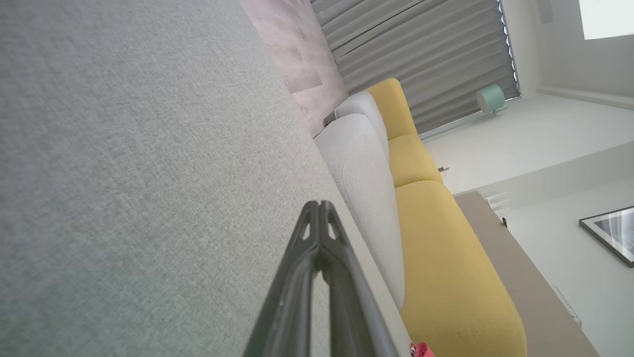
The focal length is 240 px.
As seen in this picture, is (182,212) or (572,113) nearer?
(182,212)

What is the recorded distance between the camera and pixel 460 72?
10.013 feet

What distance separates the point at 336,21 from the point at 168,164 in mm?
3664

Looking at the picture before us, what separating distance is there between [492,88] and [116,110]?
3441 mm

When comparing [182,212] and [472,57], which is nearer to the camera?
[182,212]

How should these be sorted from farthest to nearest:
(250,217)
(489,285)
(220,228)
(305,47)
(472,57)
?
1. (472,57)
2. (305,47)
3. (489,285)
4. (250,217)
5. (220,228)

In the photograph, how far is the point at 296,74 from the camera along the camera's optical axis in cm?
162.8

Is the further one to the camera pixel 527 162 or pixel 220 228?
pixel 527 162

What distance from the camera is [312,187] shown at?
0.32m

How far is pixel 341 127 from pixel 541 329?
45.43 inches

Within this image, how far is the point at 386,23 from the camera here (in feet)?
9.83

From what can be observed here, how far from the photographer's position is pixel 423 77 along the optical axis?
3.17 meters

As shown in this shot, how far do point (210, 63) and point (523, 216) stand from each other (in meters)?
2.20

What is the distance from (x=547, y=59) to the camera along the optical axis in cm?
263.3

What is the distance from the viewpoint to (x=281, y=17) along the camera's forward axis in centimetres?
172.9

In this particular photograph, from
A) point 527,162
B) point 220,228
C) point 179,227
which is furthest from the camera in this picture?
point 527,162

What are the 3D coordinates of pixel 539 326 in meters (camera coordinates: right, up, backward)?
(0.857, -0.531, -0.882)

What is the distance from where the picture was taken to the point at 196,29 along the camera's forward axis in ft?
0.72

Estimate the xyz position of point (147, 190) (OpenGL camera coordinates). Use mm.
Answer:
(-93, -1, -132)

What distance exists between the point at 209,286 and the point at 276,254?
0.224 ft

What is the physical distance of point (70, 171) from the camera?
0.10 meters

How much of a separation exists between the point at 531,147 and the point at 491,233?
3.608 ft

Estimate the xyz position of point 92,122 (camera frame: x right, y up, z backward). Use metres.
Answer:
(-0.114, 0.034, -0.118)
